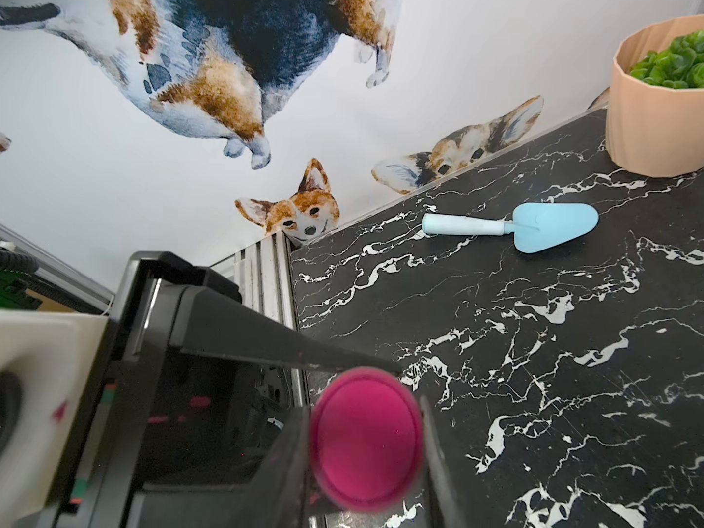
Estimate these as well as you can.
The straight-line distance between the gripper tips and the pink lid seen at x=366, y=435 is 0.4 centimeters.
